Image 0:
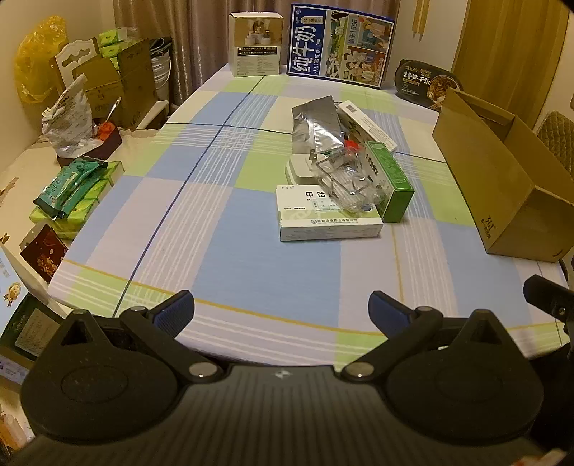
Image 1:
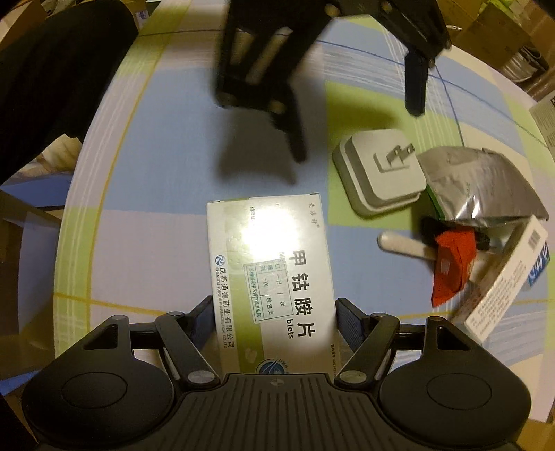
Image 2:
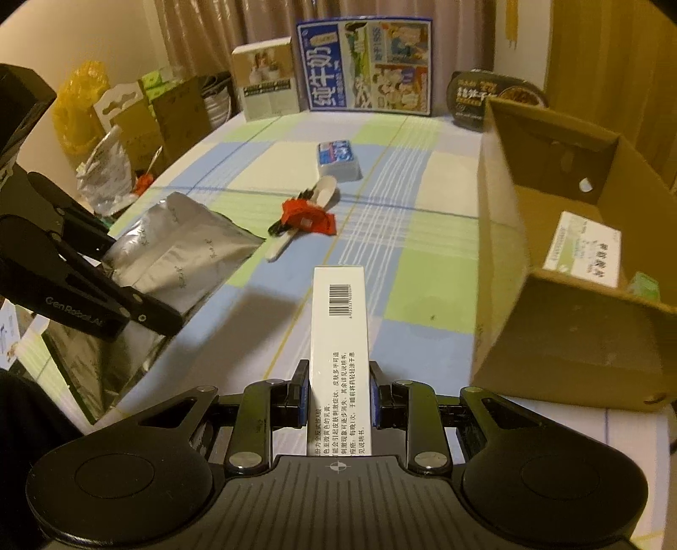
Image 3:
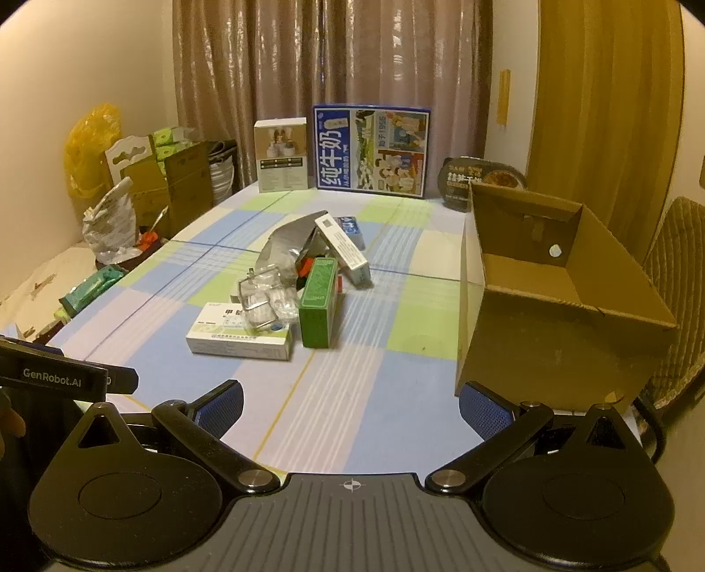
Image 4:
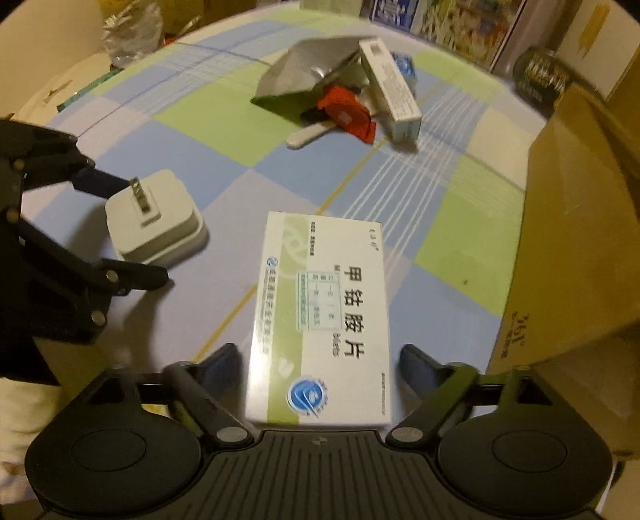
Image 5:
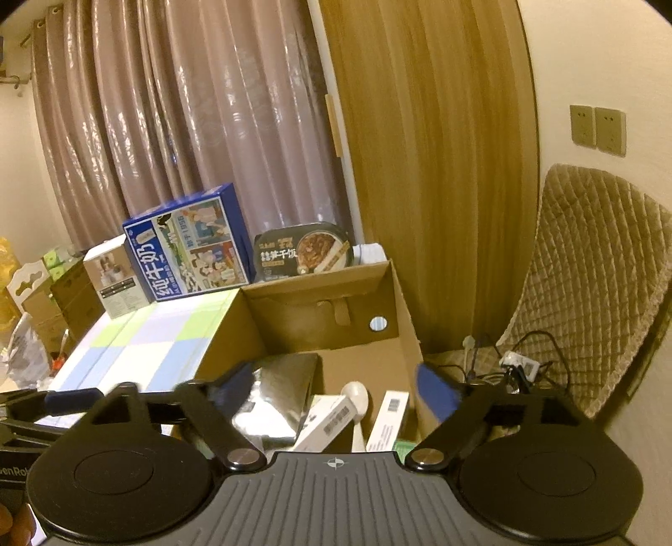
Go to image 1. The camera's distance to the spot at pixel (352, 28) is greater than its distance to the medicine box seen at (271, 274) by 11 cm.
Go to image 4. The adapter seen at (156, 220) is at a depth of 16 cm.
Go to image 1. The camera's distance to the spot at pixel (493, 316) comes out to 13 cm.
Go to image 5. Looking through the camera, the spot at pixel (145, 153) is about 133 cm away.
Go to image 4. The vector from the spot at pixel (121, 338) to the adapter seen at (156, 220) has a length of 8 cm.
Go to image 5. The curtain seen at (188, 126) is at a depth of 129 cm.
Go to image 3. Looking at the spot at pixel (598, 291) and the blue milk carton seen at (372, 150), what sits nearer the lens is the spot at pixel (598, 291).
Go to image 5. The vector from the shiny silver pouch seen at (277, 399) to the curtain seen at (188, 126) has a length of 150 cm.
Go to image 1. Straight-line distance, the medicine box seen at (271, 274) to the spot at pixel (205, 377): 7 cm.
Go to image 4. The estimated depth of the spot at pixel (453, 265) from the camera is 21 cm.
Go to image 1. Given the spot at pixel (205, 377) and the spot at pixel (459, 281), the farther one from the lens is the spot at pixel (459, 281).
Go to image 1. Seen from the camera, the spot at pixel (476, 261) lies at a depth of 18 cm.
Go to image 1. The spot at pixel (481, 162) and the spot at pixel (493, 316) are 12 cm apart.
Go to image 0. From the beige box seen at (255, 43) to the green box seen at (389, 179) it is 55 cm.
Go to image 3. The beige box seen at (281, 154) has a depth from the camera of 75 cm.
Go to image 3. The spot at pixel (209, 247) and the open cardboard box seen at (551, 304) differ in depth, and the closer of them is the open cardboard box seen at (551, 304).
